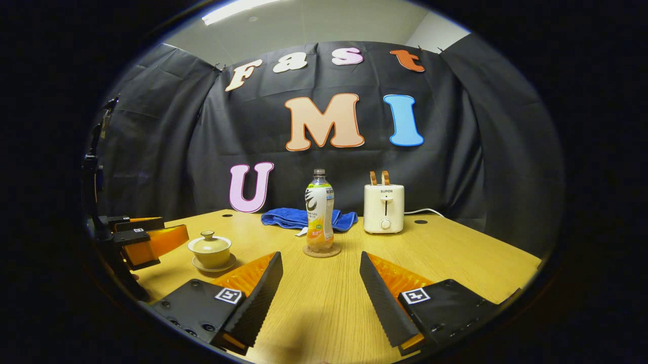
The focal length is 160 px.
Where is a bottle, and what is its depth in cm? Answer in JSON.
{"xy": [319, 211], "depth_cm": 37.5}
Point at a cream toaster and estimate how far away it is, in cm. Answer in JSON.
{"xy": [384, 208], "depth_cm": 47.8}
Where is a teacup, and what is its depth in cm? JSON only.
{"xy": [210, 251], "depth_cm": 22.3}
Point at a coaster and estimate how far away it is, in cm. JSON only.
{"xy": [328, 253], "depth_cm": 37.0}
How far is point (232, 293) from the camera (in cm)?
6.0
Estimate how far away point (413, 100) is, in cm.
69.9
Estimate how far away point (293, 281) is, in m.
0.25
